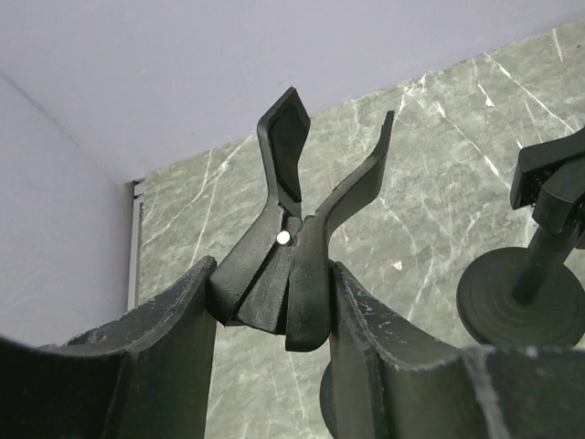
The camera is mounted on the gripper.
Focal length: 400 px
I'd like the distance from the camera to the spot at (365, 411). Roughly 3.0 in
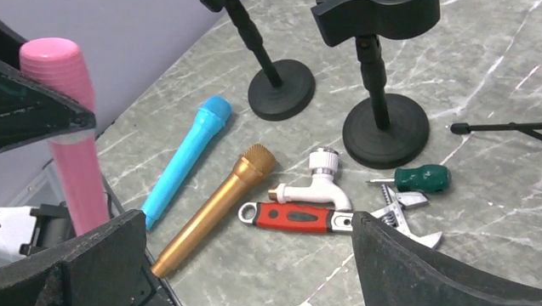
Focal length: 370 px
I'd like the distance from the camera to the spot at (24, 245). Roughly 16.5 in
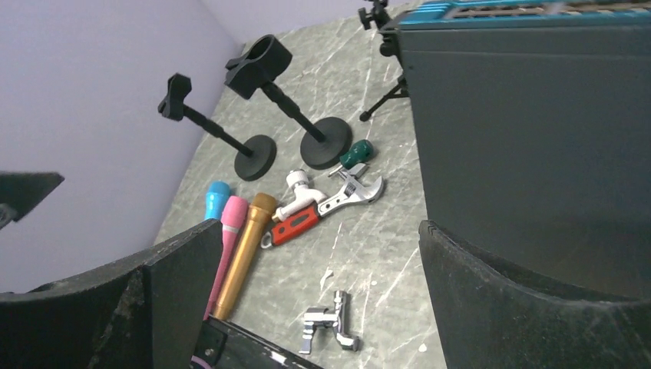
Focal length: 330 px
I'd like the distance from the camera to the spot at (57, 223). Roughly 27.0 in
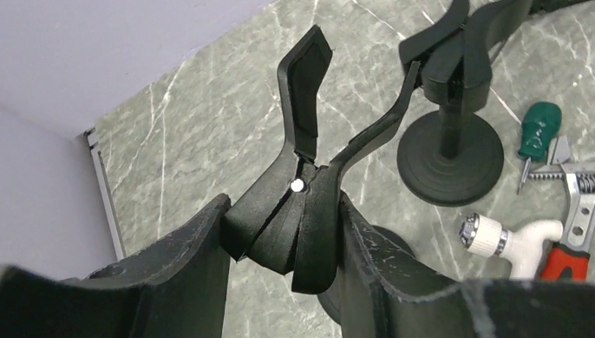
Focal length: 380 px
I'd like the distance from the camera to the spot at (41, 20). Roughly 17.9 in
